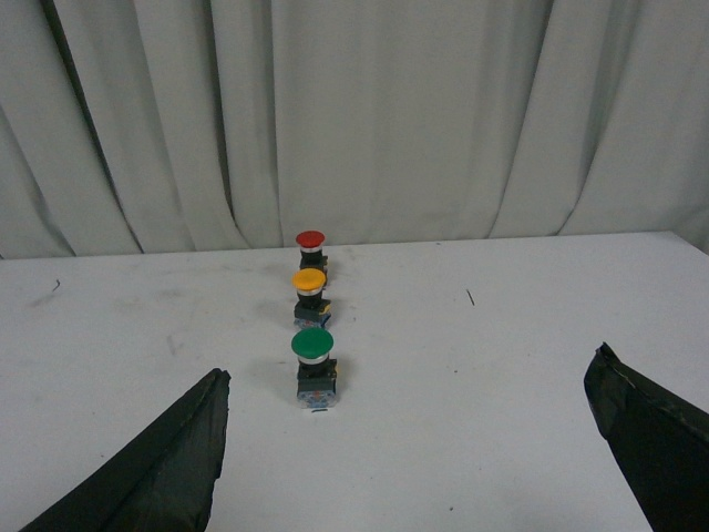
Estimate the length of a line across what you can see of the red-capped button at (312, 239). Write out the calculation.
Physical size ≈ 3.6 cm
Endpoints: (296, 239), (324, 239)
Size in the image = 324 - 296 = 28 px
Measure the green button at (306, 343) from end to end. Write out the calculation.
Physical size ≈ 3.7 cm
Endpoints: (291, 343), (332, 343)
Size in the image = 332 - 291 = 41 px
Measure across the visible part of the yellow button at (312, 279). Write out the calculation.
Physical size ≈ 3.6 cm
Endpoints: (293, 279), (325, 279)
Size in the image = 325 - 293 = 32 px
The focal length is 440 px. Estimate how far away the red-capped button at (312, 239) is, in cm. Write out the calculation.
Depth = focal length · physical size / size in the image = 440 · 3.6 / 28 = 56.6 cm
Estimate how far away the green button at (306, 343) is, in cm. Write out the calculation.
Depth = focal length · physical size / size in the image = 440 · 3.7 / 41 = 39.7 cm
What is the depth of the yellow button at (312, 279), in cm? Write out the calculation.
Depth = focal length · physical size / size in the image = 440 · 3.6 / 32 = 49.5 cm
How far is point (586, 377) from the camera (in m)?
0.103
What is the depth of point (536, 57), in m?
0.570
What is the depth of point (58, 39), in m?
0.536
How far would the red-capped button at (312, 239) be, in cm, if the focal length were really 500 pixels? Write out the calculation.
Depth = focal length · physical size / size in the image = 500 · 3.6 / 28 = 64.3 cm
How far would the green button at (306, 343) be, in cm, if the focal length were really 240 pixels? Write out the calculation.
Depth = focal length · physical size / size in the image = 240 · 3.7 / 41 = 21.7 cm
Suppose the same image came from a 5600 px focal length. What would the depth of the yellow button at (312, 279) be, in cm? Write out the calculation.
Depth = focal length · physical size / size in the image = 5600 · 3.6 / 32 = 630.0 cm
